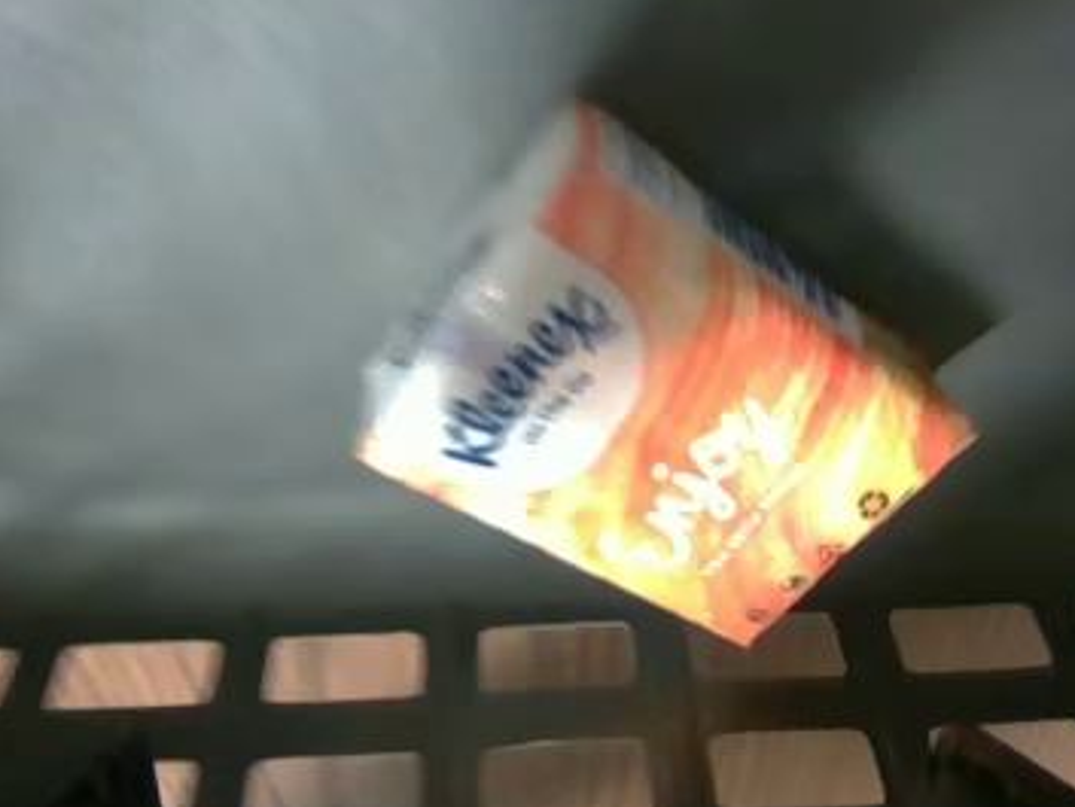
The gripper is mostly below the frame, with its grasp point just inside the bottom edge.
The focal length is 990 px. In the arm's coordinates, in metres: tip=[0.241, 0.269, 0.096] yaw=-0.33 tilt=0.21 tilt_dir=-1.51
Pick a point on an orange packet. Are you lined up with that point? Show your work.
Orange packet: pixel (637, 397)
Going straight down, the gripper lands at: (504, 527)
Offset right in the image ≈ 0.016 m
Offset up in the image ≈ 0.017 m
Image right, in the arm's axes = (cos(yaw), sin(yaw)) = (cos(-0.33), sin(-0.33)) = (0.946, -0.324)
Image up, in the arm's axes = (-sin(yaw), cos(yaw)) = (0.324, 0.946)
Move = offset right · image right + offset up · image up = 0.016 · (0.946, -0.324) + 0.017 · (0.324, 0.946) = (0.021, 0.011) m
Goal = tip + move = (0.241, 0.269) + (0.021, 0.011) = (0.262, 0.280) m
Length of the move = √(0.021² + 0.011²) = 0.024 m
Lined up (within 0.02 m)? 0.024 ≥ 0.02, so no
